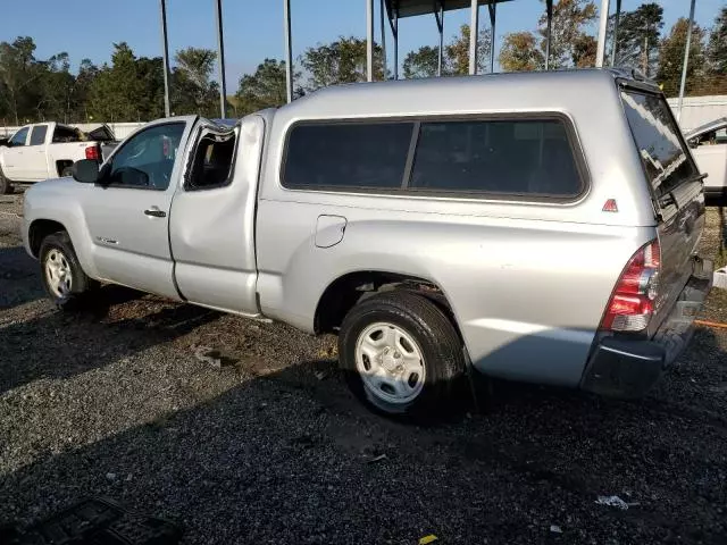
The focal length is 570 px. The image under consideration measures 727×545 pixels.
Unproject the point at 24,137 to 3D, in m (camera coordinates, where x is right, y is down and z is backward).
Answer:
(-9.16, -3.63, -15.48)

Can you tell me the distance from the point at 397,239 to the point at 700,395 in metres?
2.36

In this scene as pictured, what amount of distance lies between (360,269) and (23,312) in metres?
4.07

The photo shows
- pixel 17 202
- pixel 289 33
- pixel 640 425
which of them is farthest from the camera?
pixel 17 202

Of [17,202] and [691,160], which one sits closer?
[691,160]

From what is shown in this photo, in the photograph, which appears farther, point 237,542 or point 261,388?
point 261,388

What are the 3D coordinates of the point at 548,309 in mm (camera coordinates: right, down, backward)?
(903, 181, -2803)

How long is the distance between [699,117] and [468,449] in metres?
23.1

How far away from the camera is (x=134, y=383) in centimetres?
411

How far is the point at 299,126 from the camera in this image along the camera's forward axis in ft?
12.4

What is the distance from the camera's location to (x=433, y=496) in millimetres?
2844

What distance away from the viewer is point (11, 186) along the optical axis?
54.6 ft

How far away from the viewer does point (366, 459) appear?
3.17 metres

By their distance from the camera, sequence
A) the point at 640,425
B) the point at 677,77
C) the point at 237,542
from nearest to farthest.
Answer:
1. the point at 237,542
2. the point at 640,425
3. the point at 677,77

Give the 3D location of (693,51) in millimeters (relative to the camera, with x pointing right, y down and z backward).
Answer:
(20599, -13792, -35781)

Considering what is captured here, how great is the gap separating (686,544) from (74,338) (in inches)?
183

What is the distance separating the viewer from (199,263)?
429 cm

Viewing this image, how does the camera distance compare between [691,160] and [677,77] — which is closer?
[691,160]

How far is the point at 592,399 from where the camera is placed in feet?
12.5

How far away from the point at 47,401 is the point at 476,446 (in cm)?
281

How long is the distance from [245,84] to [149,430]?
45180mm

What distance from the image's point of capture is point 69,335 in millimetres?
5039

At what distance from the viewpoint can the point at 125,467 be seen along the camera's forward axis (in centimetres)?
309
